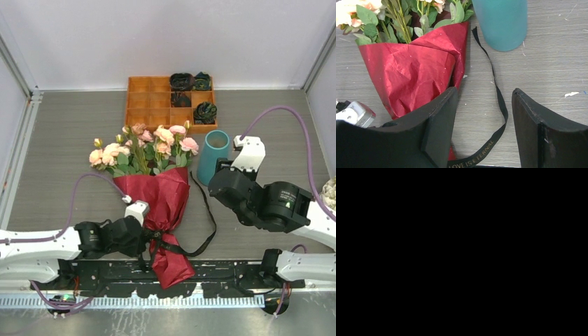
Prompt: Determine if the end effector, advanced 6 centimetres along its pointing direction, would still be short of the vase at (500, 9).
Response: Yes.

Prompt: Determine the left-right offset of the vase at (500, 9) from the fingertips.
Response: Right 2.1 centimetres.

